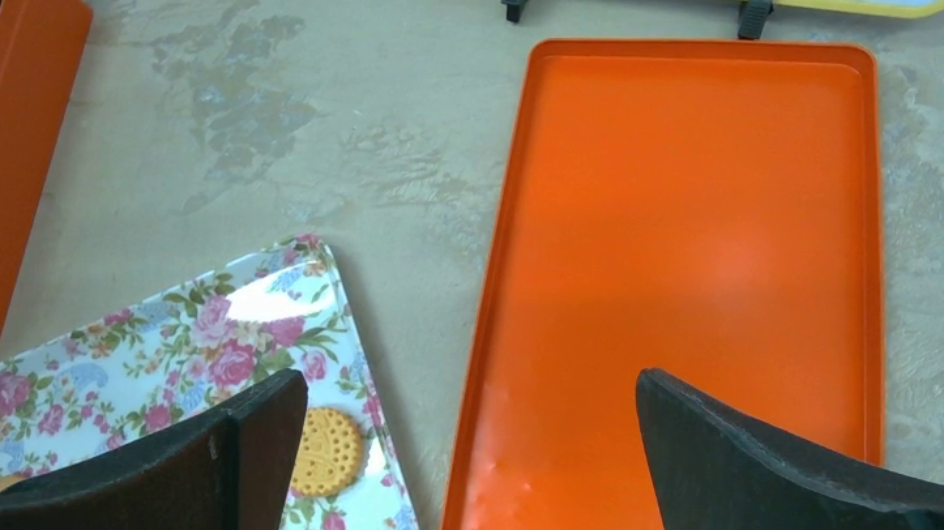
**Which side edge, left or right, could the yellow patterned cookie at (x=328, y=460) reach only after the longer sideways trip?**
right

**Is the horizontal gap from the yellow patterned cookie to the left edge bigger than half the image width?**
no

